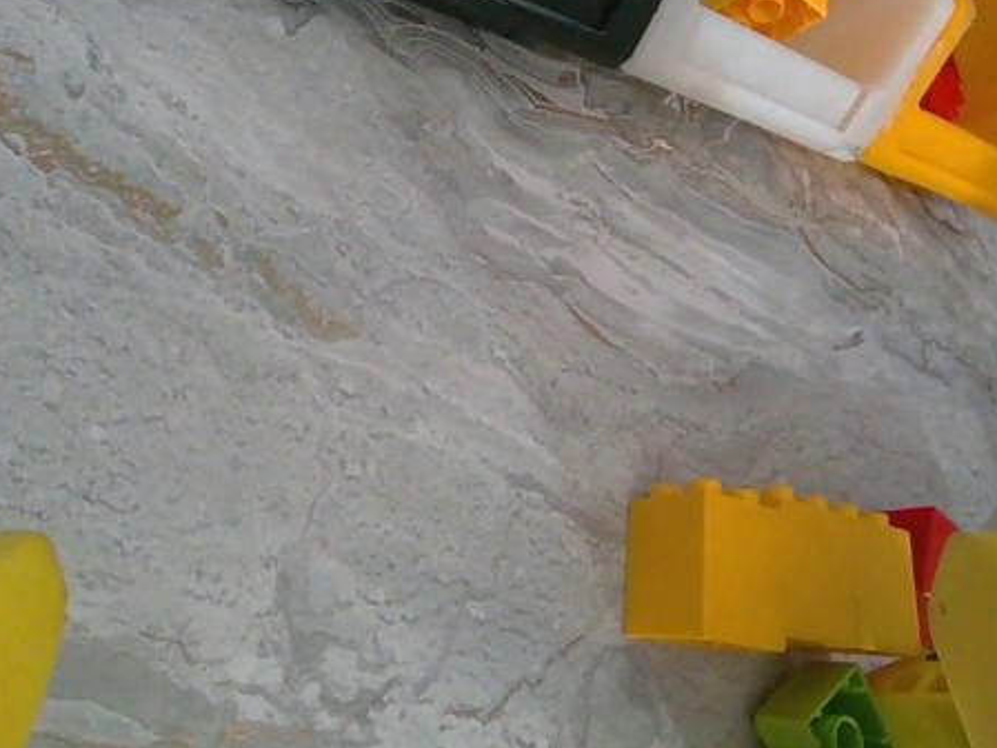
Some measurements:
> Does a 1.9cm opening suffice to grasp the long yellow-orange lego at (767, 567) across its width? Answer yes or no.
no
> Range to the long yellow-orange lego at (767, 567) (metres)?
I'd say 0.244m.
